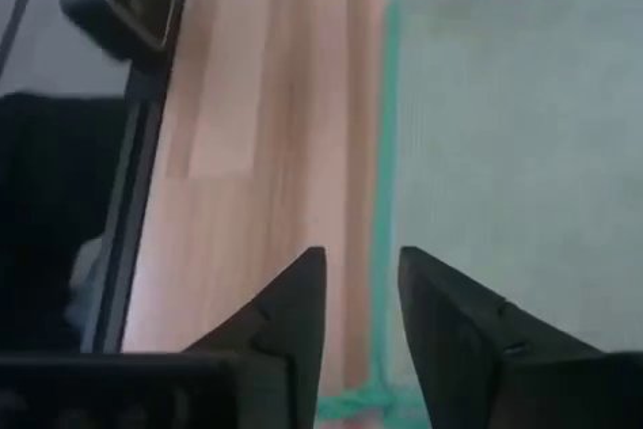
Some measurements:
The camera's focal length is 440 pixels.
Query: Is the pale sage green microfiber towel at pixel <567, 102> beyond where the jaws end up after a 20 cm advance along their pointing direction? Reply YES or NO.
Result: NO
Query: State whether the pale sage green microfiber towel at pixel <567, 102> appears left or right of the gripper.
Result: right
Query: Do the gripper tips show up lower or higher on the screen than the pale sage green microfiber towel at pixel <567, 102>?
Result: lower
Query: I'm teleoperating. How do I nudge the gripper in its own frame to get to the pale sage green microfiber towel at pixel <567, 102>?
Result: right by 8.5 cm, then up by 2.7 cm, then forward by 7.5 cm
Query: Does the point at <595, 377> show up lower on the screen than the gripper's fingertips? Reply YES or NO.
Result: YES
